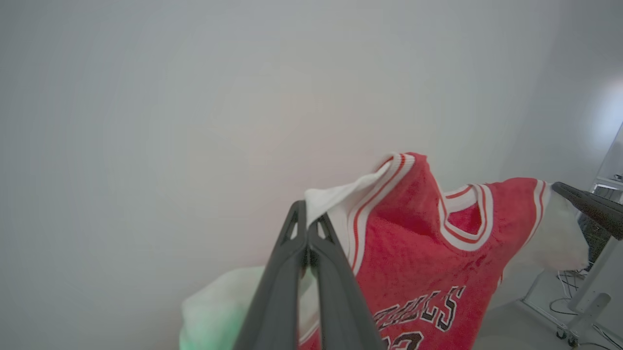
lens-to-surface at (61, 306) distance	241 millimetres
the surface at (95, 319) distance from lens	257 millimetres
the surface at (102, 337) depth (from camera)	263 millimetres
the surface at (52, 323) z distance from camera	241 millimetres
